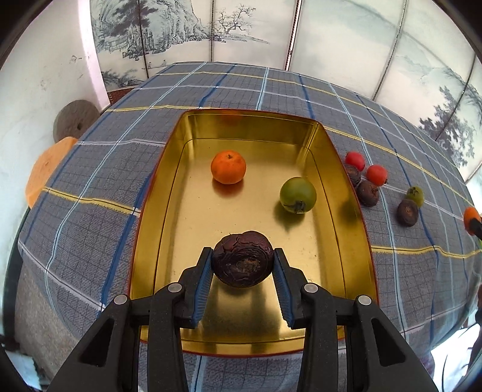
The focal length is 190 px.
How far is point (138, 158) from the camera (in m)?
0.218
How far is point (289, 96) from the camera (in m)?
0.348
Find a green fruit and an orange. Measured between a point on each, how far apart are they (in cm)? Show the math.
Green fruit: pixel (298, 192), depth ~ 16.5 cm
Orange: pixel (228, 165), depth ~ 18.2 cm
Offset in the image plane ~ 7.1 cm
Depth offset = 18.2 - 16.5 = 1.7 cm
Straight-line distance = sqrt(offset in the image plane**2 + depth offset**2) = sqrt(7.1**2 + 1.7**2) = 7.3 cm
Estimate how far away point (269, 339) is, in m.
0.122
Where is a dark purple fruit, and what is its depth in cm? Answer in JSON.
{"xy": [243, 259], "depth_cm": 10.3}
